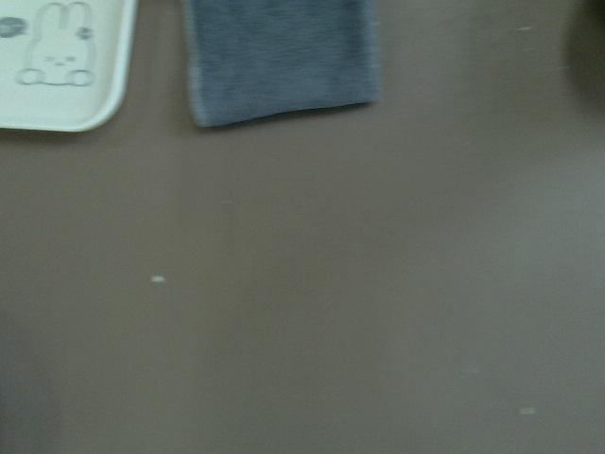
Prompt: Estimate the camera's range to the point at [70, 23].
A) 14 cm B) 21 cm C) 32 cm D) 10 cm
Response: C

Prompt: Checking: how far is the point at [572, 237] from my camera right now?
A) 5 cm B) 9 cm C) 27 cm D) 16 cm
Response: C

Prompt: How far apart, point to point, are the point at [460, 119] and the point at [425, 31]?
A) 3 cm B) 6 cm
Response: B

Prompt: Please estimate how far the point at [558, 129] lies from the point at [70, 23].
A) 35 cm B) 60 cm
Response: A

Prompt: What's the depth of the point at [404, 235] in this frame?
A) 40 cm B) 28 cm
Response: B

Prompt: How far is the point at [425, 31] from me, looking through this camera?
A) 14 cm B) 29 cm
Response: B

